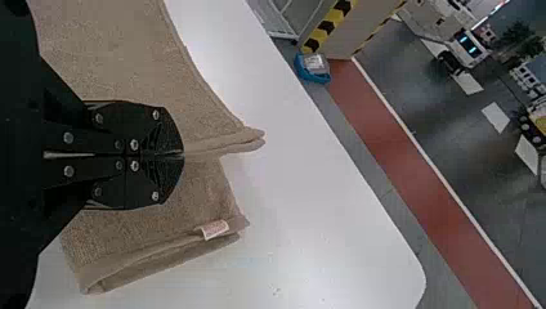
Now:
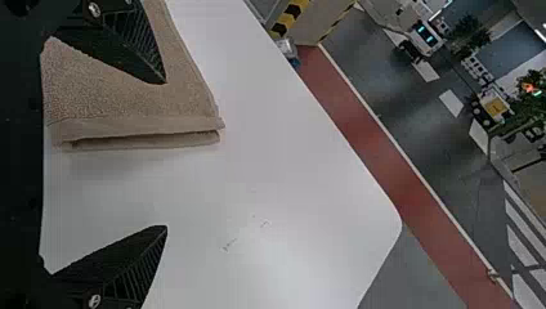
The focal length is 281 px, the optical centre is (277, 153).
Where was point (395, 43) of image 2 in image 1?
[434, 53]
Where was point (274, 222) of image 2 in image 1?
[285, 286]
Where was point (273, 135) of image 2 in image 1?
[291, 188]
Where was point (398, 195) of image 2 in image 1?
[430, 217]
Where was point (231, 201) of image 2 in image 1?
[242, 265]
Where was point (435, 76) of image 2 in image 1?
[478, 88]
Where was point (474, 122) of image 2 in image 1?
[522, 139]
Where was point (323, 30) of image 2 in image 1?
[358, 43]
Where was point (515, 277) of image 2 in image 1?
out of view
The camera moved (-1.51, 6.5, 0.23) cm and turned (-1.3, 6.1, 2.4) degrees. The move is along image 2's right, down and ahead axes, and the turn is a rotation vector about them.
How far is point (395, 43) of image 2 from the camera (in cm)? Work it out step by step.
In image 1: (434, 53)
Lens distortion: small
With the camera's turn undone = (434, 53) rotated by (1.3, -6.1, -2.4) degrees = (394, 45)
Shift in y = 45 - 43 = 2 px, too small to triangulate
Estimated depth: about 627.1 cm
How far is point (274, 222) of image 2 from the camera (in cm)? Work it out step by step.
In image 1: (285, 286)
Lens distortion: small
With the camera's turn undone = (285, 286) rotated by (1.3, -6.1, -2.4) degrees = (261, 279)
Shift in y = 279 - 222 = 57 px
Pixels from centre = 279 - 153 = 126 px
Depth = (focal length * move down - pixels from centre * move ahead) / shift = (281 * 6.5 - 126 * 0.23) / 57 = (1826.5 - 28.98) / 57 = 1797.52 / 57 = 31.5 cm
